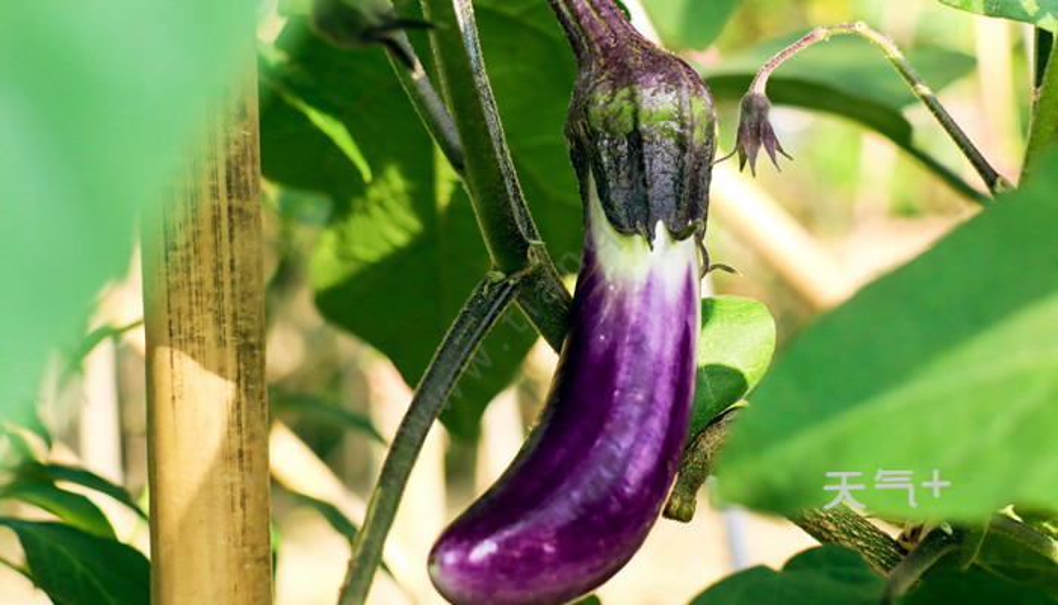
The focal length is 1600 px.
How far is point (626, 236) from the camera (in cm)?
45.5
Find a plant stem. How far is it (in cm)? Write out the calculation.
Pixel: (907, 76)
Opposite edges: (804, 37), (1010, 185)
Size in pixels = √((1010 − 804)² + (185 − 37)²) = 254 px
Real size ≈ 8.8 cm
Distance = focal length × real size ÷ size in pixels = 1600 × 8.8 ÷ 254 = 55.4 cm
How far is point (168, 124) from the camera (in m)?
0.281
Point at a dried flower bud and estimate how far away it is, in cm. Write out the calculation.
Pixel: (754, 132)
Opposite edges: (753, 91), (754, 176)
Size in pixels = √((754 − 753)² + (176 − 91)²) = 85 px
Real size ≈ 2.7 cm
Distance = focal length × real size ÷ size in pixels = 1600 × 2.7 ÷ 85 = 50.8 cm
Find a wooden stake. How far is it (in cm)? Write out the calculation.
Pixel: (207, 369)
Opposite edges: (207, 601), (248, 70)
Size in pixels = √((248 − 207)² + (601 − 70)²) = 533 px
Real size ≈ 16.1 cm
Distance = focal length × real size ÷ size in pixels = 1600 × 16.1 ÷ 533 = 48.3 cm
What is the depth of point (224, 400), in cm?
48.8
